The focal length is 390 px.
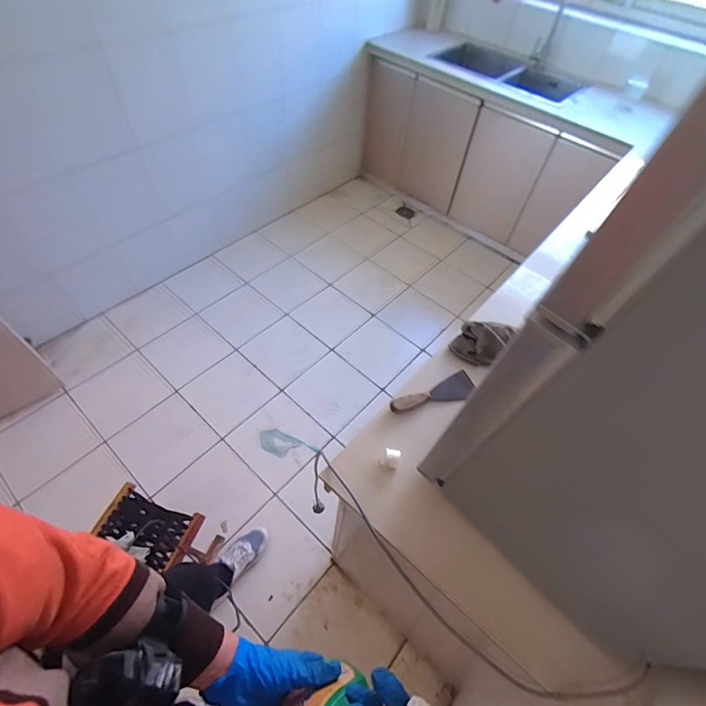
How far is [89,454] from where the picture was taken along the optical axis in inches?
55.66

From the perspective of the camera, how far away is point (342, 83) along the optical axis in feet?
7.203

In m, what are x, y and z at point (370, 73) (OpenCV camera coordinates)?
(0.101, -1.573, 2.176)

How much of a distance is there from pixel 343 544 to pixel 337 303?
114.5cm

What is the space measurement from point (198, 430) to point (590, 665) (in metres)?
1.359

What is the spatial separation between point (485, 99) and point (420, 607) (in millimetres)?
2256

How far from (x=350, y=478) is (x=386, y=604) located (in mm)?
785

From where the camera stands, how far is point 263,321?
73.98 inches

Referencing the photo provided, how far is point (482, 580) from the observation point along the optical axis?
59.5 centimetres

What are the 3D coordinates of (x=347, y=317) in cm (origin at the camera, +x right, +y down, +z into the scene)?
(-2.5, -17.9, 193.3)

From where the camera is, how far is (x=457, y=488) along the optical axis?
0.638 meters

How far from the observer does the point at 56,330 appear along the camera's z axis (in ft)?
6.051

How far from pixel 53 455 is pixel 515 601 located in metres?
1.570

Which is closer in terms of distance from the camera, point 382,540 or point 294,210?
point 382,540

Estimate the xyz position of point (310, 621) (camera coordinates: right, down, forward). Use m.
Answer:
(-0.132, 0.843, 1.212)

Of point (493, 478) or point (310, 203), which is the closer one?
point (493, 478)

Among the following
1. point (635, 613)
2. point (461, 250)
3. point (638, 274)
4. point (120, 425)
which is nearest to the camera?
point (638, 274)

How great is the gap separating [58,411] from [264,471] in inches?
32.81

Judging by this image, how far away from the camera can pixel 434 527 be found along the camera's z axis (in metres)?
0.633

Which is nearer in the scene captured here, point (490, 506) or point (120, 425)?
point (490, 506)

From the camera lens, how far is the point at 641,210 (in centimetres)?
23.5

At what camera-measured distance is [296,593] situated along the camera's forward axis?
1.215 meters

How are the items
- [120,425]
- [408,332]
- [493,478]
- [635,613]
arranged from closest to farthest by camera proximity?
[635,613]
[493,478]
[120,425]
[408,332]
